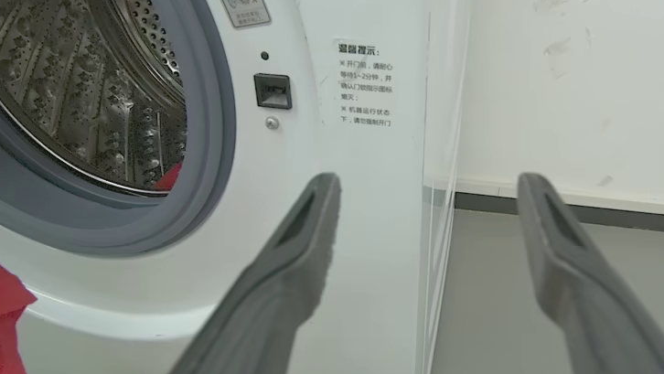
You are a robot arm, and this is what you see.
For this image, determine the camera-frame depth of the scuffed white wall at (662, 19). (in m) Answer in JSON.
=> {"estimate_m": 0.640}
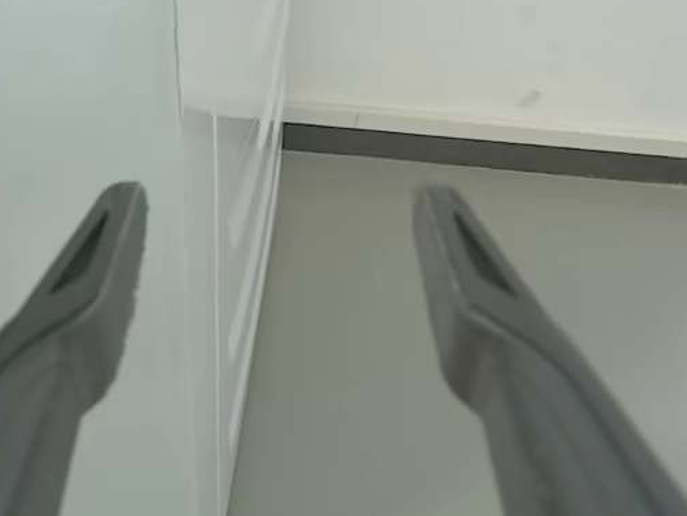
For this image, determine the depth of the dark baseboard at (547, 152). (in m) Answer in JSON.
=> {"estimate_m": 0.890}
